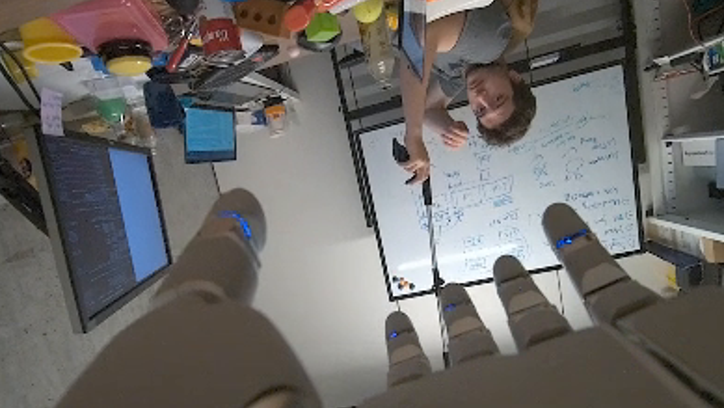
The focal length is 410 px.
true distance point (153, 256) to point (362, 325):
1.40 meters.
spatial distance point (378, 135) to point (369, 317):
0.99 meters.
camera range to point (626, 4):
1.86 meters.
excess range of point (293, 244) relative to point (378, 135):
0.41 meters.
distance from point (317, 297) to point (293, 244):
0.32 meters.
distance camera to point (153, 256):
1.25 meters.
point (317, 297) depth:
2.41 meters.
